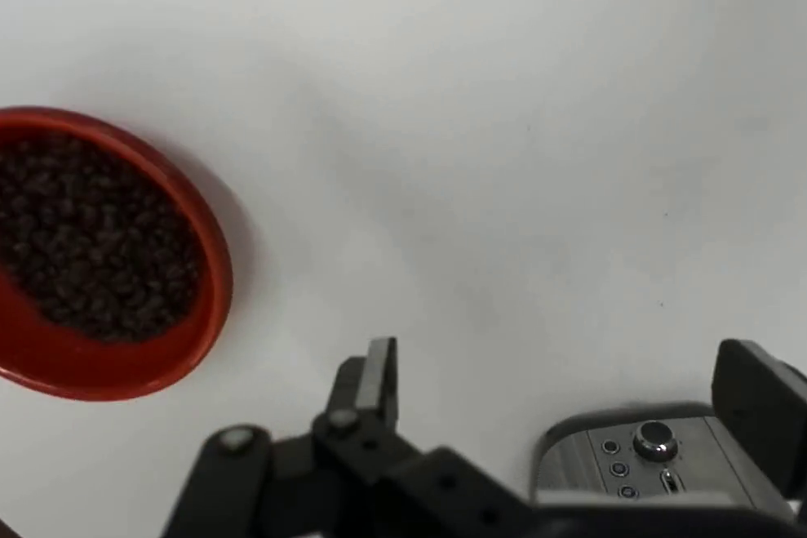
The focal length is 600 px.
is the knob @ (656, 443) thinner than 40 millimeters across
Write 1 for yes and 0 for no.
1

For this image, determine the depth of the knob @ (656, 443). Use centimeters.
39.4

